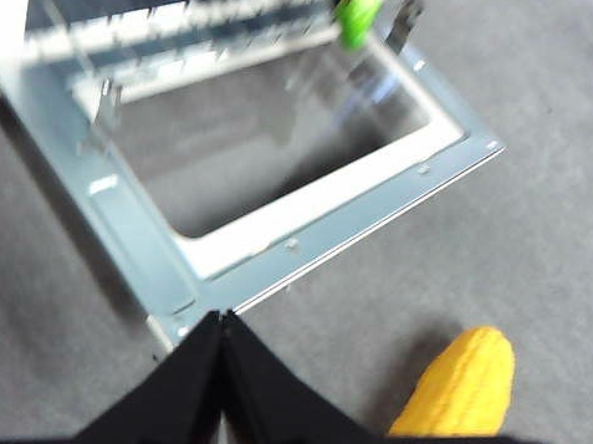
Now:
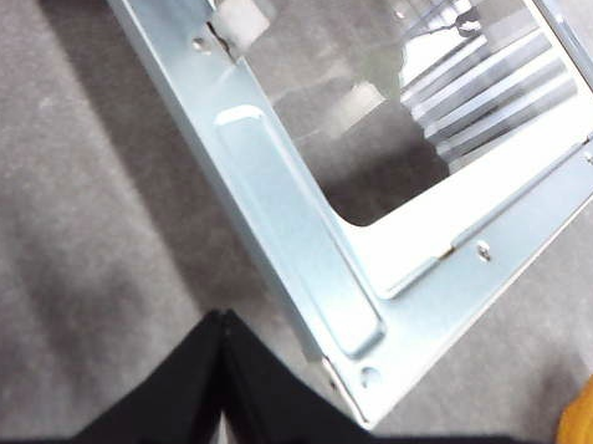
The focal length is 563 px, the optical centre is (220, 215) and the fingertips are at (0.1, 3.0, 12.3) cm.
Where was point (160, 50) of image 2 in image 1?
[55, 157]
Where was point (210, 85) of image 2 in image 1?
[87, 171]
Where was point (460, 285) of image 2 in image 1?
[268, 269]
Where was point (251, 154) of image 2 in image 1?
[111, 207]
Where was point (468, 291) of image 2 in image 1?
[273, 272]
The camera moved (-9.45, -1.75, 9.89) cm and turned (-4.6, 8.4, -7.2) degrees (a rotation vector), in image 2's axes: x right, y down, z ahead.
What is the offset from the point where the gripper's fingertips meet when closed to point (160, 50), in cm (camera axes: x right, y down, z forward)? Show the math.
In image 1: (55, 157)
Lens distortion: small
Without the rotation = (55, 157) rotated by (4.6, -8.4, 7.2) degrees = (-30, 79)
Disparity in x = -30 - 160 = -190 px
Pixels from centre = -30 - 220 = -250 px
Depth = (focal length * move right - pixels from centre * move ahead) / disparity = (563 * (-9.45) - (-250) * 9.89) / (-190) = (-5320.35 - (-2472.5)) / (-190) = -2847.85 / (-190) = 15.0 cm
Right of the camera = (x - centre x) * depth / focal length = (160 - 220) * 15.0 / 563 = -1.6 cm
Down from the camera = (y - centre y) * depth / focal length = (50 - 215) * 15.0 / 563 = -4.4 cm
Offset = (right, down, depth) - fingertips = (-1.6, -4.4, 15.0) - (0.1, 3.0, 12.3) = (-1.7, -7.4, 2.7) cm
Would the fingertips close on that exact spot? no
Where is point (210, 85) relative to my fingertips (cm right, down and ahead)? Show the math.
In image 1: (87, 171)
Lens distortion: small
Without the rotation = (87, 171) rotated by (4.6, -8.4, 7.2) degrees = (4, 99)
Disparity in x = 4 - 210 = -206 px
Pixels from centre = 4 - 220 = -216 px
Depth = (focal length * move right - pixels from centre * move ahead) / disparity = (563 * (-9.45) - (-216) * 9.89) / (-206) = (-5320.35 - (-2136.24)) / (-206) = -3184.11 / (-206) = 15.5 cm
Right of the camera = (x - centre x) * depth / focal length = (210 - 220) * 15.5 / 563 = -0.3 cm
Down from the camera = (y - centre y) * depth / focal length = (85 - 215) * 15.5 / 563 = -3.6 cm
Offset = (right, down, depth) - fingertips = (-0.3, -3.6, 15.5) - (0.1, 3.0, 12.3) = (-0.4, -6.6, 3.2) cm
Would the fingertips close on that exact spot? no
